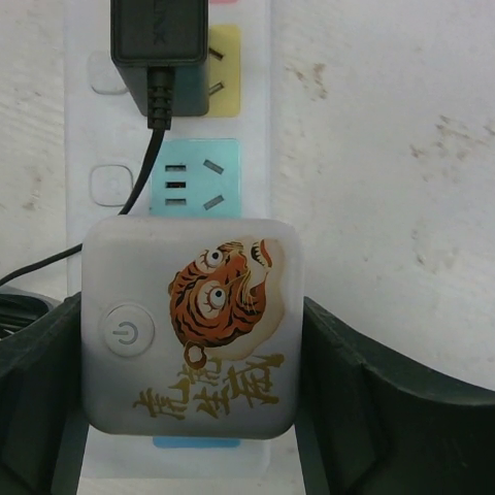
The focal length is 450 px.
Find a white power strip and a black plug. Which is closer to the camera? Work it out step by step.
White power strip: at (107, 131), depth ≈ 19.7 cm
Black plug: at (159, 26), depth ≈ 11.6 cm
Depths: 11.6 < 19.7
Closer to the camera: black plug
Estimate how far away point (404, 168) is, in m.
0.196
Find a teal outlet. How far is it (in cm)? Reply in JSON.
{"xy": [195, 174], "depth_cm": 18.0}
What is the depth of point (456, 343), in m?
0.200
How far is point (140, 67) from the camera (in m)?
0.120
